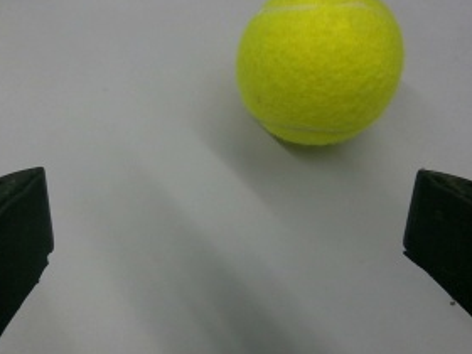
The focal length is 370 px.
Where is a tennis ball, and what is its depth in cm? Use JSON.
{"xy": [319, 54], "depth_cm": 12.5}
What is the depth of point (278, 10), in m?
0.135
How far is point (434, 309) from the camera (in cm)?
13.8
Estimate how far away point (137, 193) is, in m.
0.170
